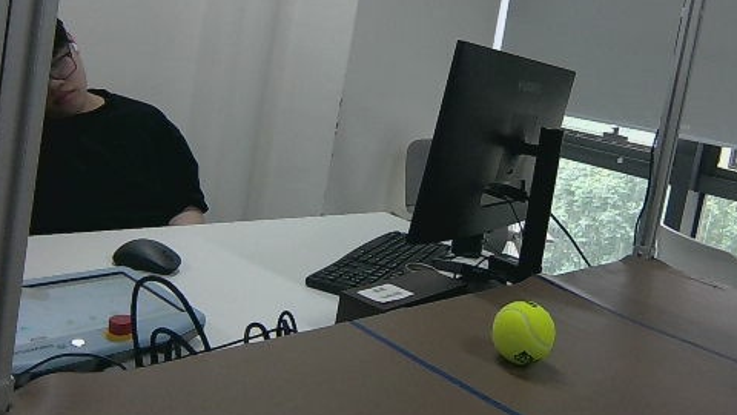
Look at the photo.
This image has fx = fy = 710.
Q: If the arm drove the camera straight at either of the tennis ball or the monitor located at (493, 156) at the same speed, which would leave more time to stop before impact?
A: the monitor
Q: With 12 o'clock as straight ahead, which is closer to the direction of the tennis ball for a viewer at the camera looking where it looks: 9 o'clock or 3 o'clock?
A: 3 o'clock
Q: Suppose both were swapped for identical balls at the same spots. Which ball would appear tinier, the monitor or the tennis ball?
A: the monitor
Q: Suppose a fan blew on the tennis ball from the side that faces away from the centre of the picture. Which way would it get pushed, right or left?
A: left
